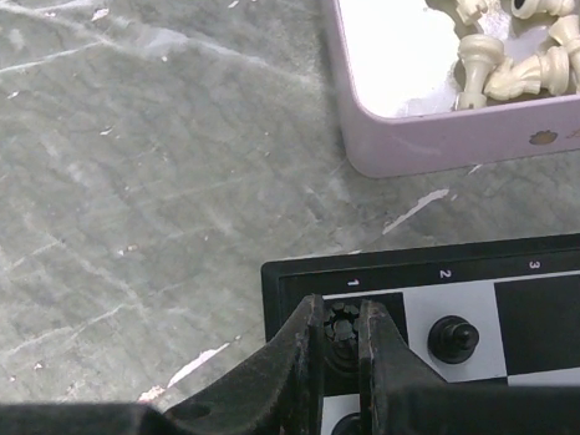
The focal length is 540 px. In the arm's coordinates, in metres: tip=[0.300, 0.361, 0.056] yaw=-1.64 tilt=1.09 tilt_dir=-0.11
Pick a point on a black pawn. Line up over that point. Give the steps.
Black pawn: at (454, 334)
Going straight down, the gripper lands at: (343, 323)
Error right in the picture: about 0.036 m
Error up in the picture: about -0.003 m
Picture right, in the arm's axes = (cos(yaw), sin(yaw)) = (cos(-1.64), sin(-1.64)) = (-0.069, -0.998)
Picture up, in the arm's axes = (-sin(yaw), cos(yaw)) = (0.998, -0.069)
Move = error right * picture right + error up * picture up = 0.036 * (-0.069, -0.998) + (-0.003) * (0.998, -0.069) = (-0.005, -0.036) m
New position = tip + move = (0.300, 0.361) + (-0.005, -0.036) = (0.295, 0.325) m
Distance to move = sqrt((-0.005)^2 + (-0.036)^2) = 0.036 m
Lined up to begin with (within 0.02 m)? 0.036 >= 0.02, so no
